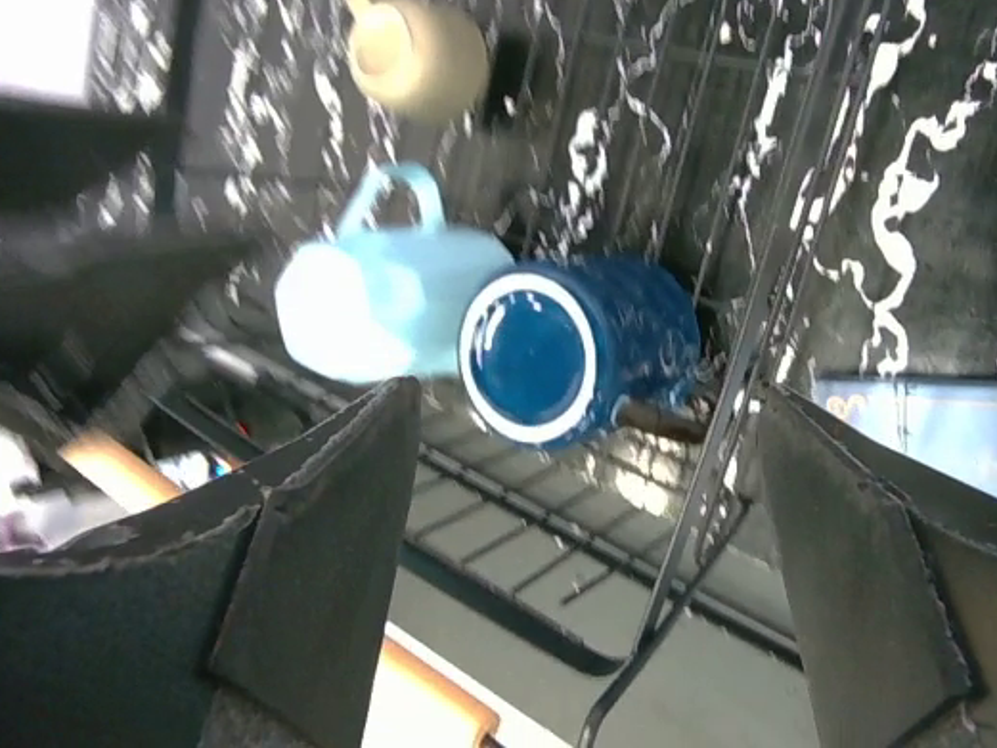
If this image were projected onto a thin screen and watched from in front of the screen, would the dark navy mug at (x=565, y=341) appear to the left or right of the light blue mug at (x=374, y=299)?
Right.
If a zoomed-in crop is centered on the dark navy mug at (x=565, y=341) and I want it on the light blue mug at (x=374, y=299) instead, which way do I slide the crop, left or right?
Left.
